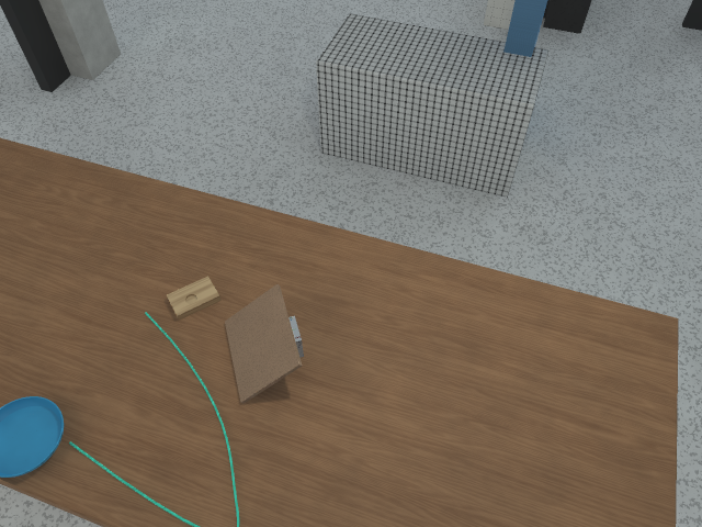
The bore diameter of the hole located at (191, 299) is 18 millimeters.
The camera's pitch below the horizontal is 52 deg.
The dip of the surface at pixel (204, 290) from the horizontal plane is 0 deg.
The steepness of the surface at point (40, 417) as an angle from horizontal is 0 deg.
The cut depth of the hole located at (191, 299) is 4 millimeters.
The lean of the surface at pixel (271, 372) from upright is 55 deg.
